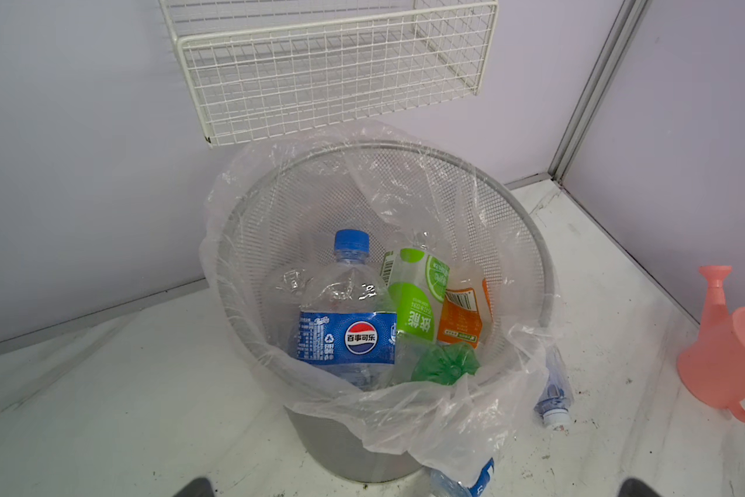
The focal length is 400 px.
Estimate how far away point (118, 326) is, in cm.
54.1
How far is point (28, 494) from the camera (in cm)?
41.8
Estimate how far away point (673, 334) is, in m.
0.668
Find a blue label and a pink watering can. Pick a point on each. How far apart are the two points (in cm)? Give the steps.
Blue label: pixel (338, 338), depth ≈ 33.1 cm
Pink watering can: pixel (743, 355), depth ≈ 52.4 cm
Offset across the image ≈ 50.1 cm
Depth offset = 52.4 − 33.1 = 19.3 cm
Distance = √(offset across the image² + depth offset²) = √(50.1² + 19.3²) = 53.7 cm
